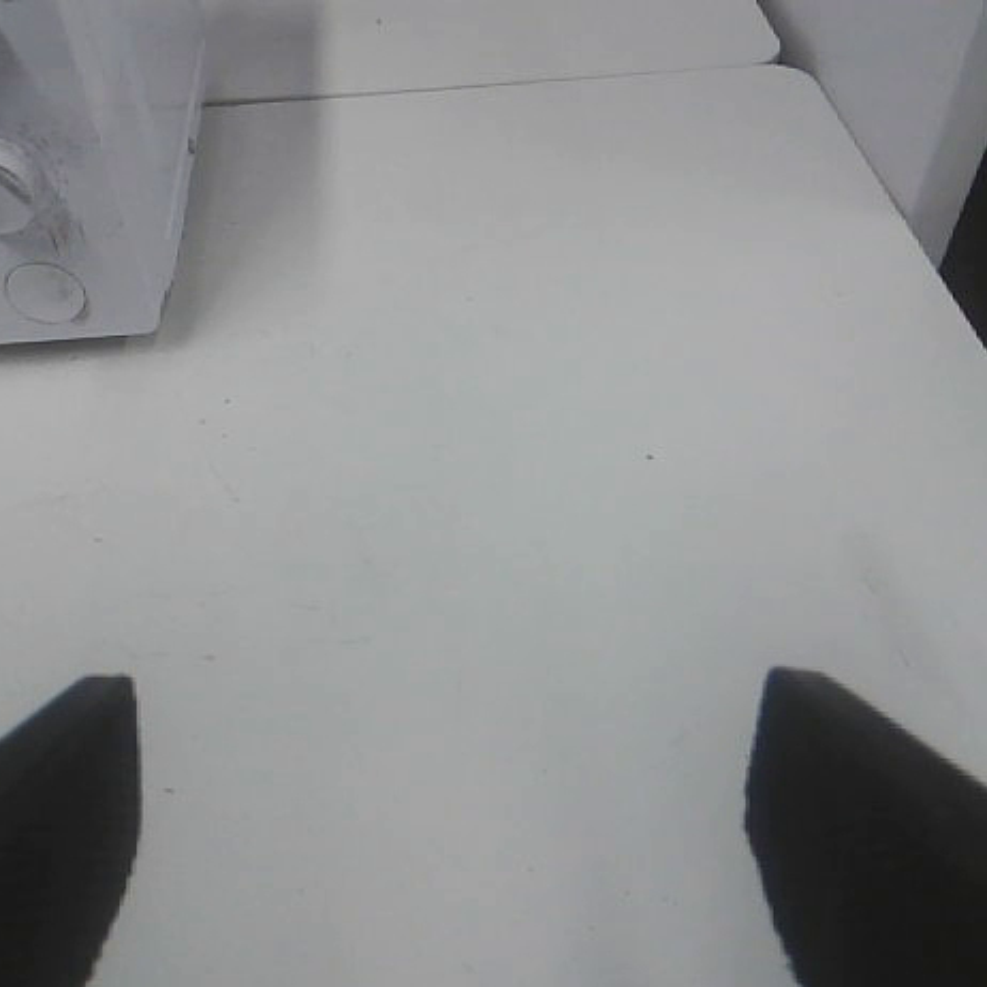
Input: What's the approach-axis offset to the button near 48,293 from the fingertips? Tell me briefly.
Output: Estimated 40.3 cm.
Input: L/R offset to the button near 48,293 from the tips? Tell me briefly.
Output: Maybe 17.7 cm to the left.
